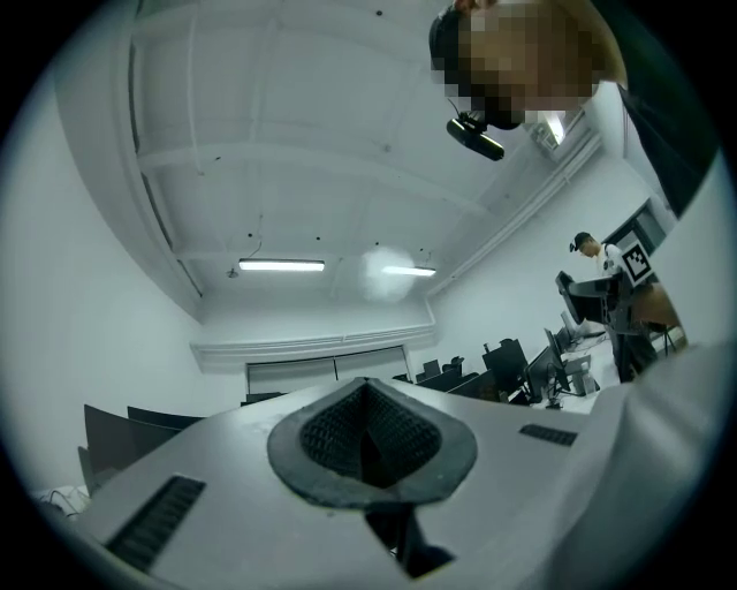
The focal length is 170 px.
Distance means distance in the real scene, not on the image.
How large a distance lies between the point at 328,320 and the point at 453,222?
3.313m

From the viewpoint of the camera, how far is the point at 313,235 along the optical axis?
273.3 centimetres

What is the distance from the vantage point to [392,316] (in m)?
4.277

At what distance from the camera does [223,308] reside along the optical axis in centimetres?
300.2

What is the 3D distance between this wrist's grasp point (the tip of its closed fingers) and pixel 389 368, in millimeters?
4475

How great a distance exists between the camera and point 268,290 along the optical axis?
3536mm

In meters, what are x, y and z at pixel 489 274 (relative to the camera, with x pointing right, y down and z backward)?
(2.681, -0.431, -3.374)

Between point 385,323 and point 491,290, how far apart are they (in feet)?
8.307

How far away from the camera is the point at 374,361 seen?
13.514 ft

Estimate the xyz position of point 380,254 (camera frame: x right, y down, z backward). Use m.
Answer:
(0.248, -0.827, -3.499)

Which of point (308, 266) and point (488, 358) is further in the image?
point (308, 266)

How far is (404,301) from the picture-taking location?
181.45 inches

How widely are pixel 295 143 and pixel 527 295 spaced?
4.409m

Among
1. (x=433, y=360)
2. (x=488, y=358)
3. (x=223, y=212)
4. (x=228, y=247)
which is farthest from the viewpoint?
(x=433, y=360)

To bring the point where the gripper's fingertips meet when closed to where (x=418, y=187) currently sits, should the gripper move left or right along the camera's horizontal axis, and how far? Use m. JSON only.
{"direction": "right", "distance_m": 0.718}

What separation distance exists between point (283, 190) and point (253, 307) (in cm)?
244.0

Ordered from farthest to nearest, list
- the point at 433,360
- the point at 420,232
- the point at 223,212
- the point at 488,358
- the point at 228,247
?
the point at 433,360, the point at 420,232, the point at 228,247, the point at 223,212, the point at 488,358

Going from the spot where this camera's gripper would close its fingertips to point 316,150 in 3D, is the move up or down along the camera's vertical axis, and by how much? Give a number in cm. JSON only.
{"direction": "up", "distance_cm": 165.2}

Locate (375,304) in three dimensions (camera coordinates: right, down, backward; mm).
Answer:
(185, 259, -4269)

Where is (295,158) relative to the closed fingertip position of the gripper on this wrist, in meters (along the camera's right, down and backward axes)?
(-0.815, -1.558, -1.439)

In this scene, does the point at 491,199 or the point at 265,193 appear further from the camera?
the point at 491,199

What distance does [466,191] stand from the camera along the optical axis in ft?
8.395

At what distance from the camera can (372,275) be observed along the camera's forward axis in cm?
403.3

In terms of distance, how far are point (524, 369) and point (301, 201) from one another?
3.214m

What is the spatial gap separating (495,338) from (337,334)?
333.5 centimetres

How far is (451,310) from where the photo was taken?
4.258 meters

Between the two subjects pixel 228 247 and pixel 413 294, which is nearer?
pixel 228 247
